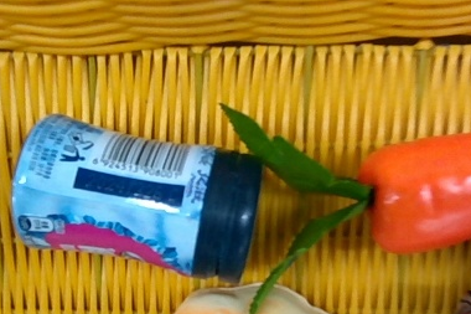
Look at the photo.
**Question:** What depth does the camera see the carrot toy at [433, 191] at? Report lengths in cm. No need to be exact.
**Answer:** It's roughly 17 centimeters from the lens.

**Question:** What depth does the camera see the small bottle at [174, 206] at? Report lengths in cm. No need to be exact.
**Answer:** It's roughly 16 centimeters from the lens.

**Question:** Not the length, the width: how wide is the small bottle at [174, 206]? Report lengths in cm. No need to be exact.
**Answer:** I'd say 4 centimeters.

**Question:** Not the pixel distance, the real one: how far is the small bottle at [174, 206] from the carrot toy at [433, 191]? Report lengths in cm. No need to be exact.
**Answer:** About 9 centimeters apart.

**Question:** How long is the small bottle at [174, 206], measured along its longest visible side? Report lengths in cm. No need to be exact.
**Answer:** Maybe 8 centimeters.

